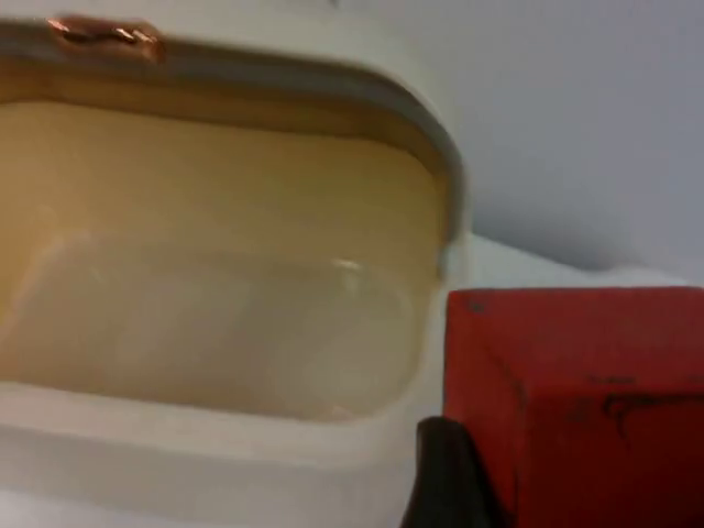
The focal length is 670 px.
range to the red block at <579, 403>:
0.082 meters.
the surface at <506, 69> depth value:
0.500 meters.
depth of the surface at <612, 340>:
0.099 meters.
depth at the surface at <24, 416>:
0.301 meters.
the surface at <469, 348> distance to camera:
0.110 meters.
the surface at <670, 147> z-depth:
0.492 meters.
line length the red block at <579, 403> to the surface at <612, 340>:
0.021 meters.
the surface at <149, 380> depth value:
0.468 meters.
